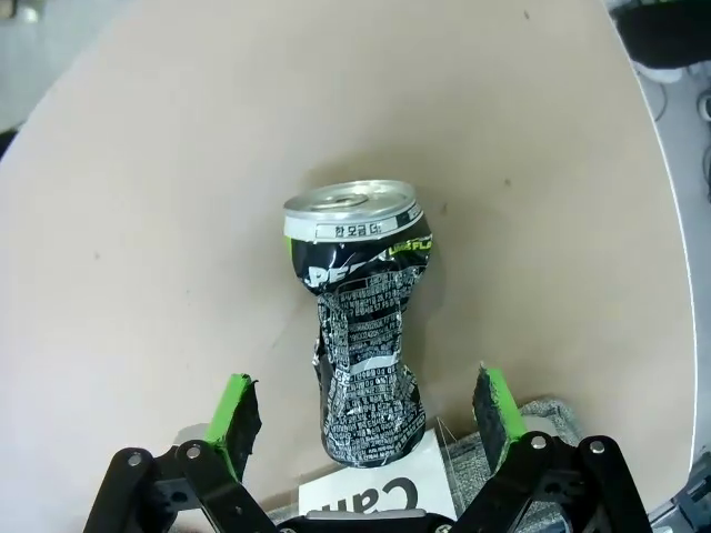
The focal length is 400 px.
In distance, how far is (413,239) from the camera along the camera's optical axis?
0.15 metres

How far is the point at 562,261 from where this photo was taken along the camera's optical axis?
0.20 m

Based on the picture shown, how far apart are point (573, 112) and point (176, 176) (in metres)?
0.20

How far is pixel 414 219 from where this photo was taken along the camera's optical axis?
149 millimetres

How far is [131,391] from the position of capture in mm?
244

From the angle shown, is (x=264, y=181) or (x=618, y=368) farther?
(x=618, y=368)

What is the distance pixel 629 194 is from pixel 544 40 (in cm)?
9.3

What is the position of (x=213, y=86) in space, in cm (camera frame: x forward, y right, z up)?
(16.8, -6.7, 8.9)

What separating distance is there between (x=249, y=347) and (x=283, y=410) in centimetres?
5.0

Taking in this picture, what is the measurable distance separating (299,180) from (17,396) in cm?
33.5

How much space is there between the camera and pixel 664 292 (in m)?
0.20

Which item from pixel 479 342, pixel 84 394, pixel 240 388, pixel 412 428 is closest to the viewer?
pixel 240 388

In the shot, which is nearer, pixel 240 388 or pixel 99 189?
pixel 240 388

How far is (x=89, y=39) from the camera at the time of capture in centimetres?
15.5

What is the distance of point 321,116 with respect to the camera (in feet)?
0.57

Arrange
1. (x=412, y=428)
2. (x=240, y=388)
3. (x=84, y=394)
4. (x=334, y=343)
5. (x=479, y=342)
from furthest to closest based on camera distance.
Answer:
(x=84, y=394)
(x=479, y=342)
(x=412, y=428)
(x=334, y=343)
(x=240, y=388)

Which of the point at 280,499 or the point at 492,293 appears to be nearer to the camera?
the point at 492,293

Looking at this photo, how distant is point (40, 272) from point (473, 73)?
0.931 feet

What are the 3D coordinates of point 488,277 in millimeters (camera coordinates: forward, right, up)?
(200, 68, -1)

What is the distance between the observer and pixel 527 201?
0.18m

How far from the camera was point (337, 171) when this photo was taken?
0.18 m

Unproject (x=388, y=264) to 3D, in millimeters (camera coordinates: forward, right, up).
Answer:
(153, 12, 4)

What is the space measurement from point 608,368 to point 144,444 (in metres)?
0.34
